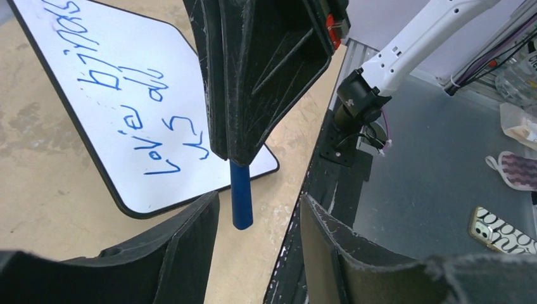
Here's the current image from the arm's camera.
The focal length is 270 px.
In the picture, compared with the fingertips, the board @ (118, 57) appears higher.
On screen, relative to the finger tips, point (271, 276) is lower.
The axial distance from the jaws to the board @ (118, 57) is 31 centimeters.
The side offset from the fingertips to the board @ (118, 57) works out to 23 centimeters left.
